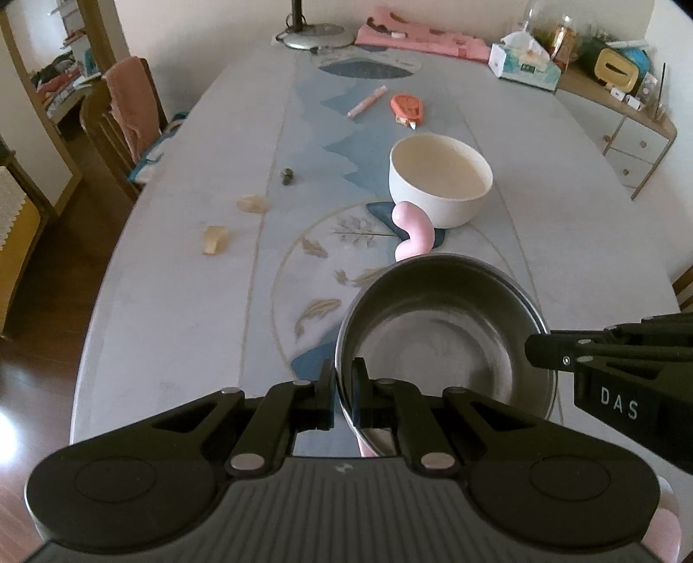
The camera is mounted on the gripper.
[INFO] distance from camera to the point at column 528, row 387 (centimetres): 16
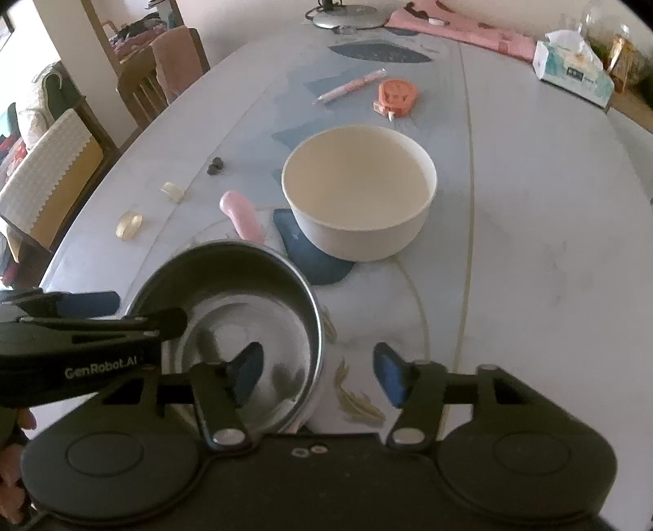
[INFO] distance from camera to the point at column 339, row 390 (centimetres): 20
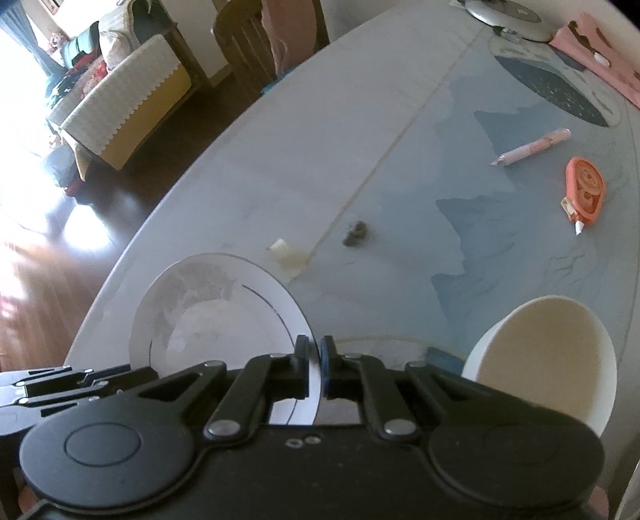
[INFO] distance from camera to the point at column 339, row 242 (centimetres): 24
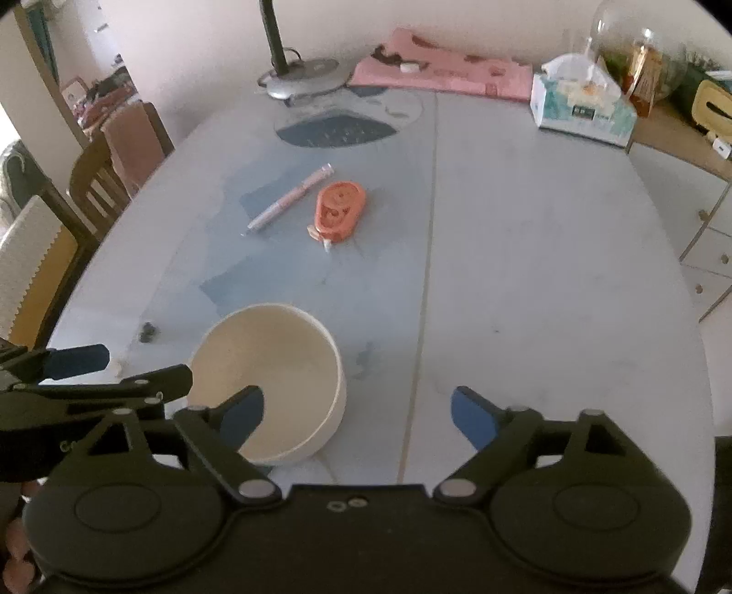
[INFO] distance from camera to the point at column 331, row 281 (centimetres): 31
